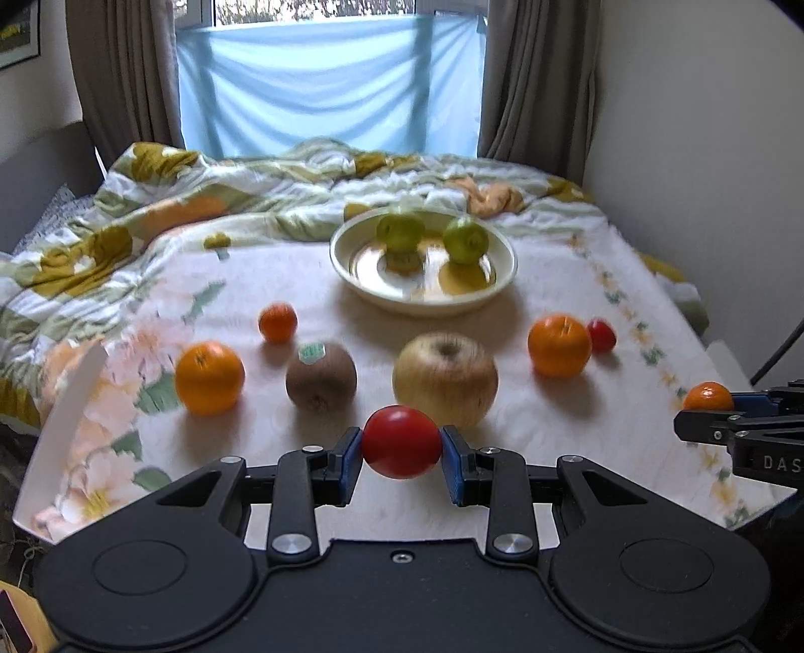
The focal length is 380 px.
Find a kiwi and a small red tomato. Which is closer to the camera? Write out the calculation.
Kiwi: pixel (322, 375), depth ≈ 25.3 cm
Small red tomato: pixel (400, 443), depth ≈ 13.3 cm
Depths: 13.3 < 25.3
Closer to the camera: small red tomato
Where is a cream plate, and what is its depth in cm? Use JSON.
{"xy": [356, 245], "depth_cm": 42.0}
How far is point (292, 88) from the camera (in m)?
1.218
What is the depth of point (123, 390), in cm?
27.3
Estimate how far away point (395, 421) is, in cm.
13.7
